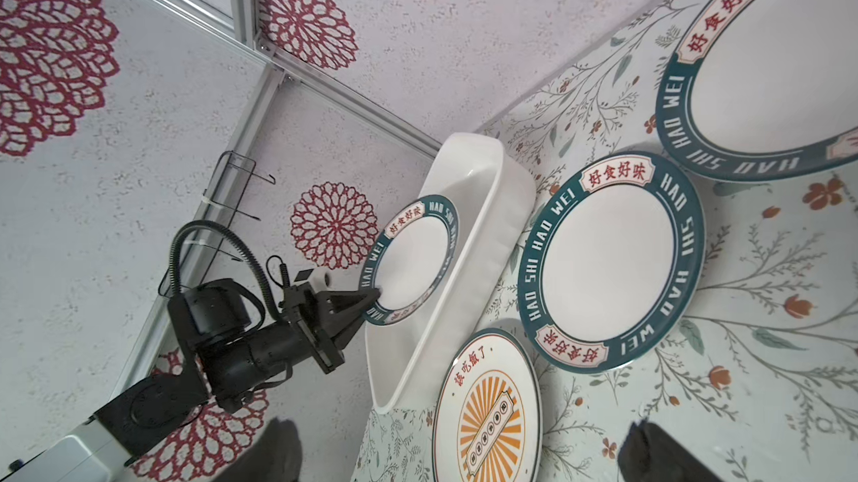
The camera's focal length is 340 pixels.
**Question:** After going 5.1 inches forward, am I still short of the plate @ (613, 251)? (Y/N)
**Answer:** Y

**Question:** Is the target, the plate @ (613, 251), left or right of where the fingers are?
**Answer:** Right

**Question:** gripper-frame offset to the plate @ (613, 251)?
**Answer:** 4.9 inches right / 1.8 inches down / 7.6 inches forward

